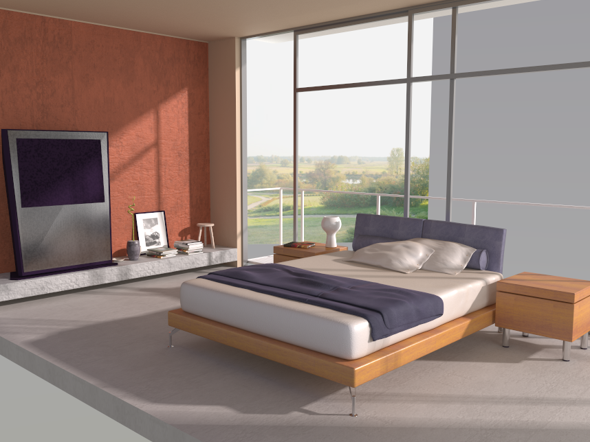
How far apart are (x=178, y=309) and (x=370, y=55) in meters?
22.0

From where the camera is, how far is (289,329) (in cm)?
418

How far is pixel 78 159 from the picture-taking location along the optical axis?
691 centimetres

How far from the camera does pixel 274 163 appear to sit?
25.4m

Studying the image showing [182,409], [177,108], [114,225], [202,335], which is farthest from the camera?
[177,108]

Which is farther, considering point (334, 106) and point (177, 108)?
point (334, 106)

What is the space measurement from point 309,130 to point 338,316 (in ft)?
71.8

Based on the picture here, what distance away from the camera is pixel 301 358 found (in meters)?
4.07

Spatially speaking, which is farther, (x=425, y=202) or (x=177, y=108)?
(x=425, y=202)

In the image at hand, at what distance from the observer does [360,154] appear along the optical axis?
2581 centimetres

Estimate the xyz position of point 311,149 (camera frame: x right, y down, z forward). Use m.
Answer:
(0.68, -2.98, 25.52)

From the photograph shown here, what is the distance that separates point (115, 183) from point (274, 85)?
59.3 ft

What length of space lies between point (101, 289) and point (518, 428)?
5081mm

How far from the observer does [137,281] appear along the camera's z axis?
763 cm

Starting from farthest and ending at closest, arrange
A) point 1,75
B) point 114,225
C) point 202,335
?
point 114,225
point 1,75
point 202,335

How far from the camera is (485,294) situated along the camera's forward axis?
16.9 feet

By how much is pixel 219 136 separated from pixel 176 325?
412 cm

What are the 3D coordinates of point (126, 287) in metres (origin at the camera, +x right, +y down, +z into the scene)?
(-2.01, 0.80, 7.29)

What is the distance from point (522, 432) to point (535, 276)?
199 centimetres

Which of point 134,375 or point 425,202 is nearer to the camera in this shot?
point 134,375

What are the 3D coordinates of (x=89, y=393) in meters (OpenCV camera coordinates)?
(-1.46, 1.23, 4.35)

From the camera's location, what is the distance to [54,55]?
702 centimetres

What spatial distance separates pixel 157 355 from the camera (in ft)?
16.1
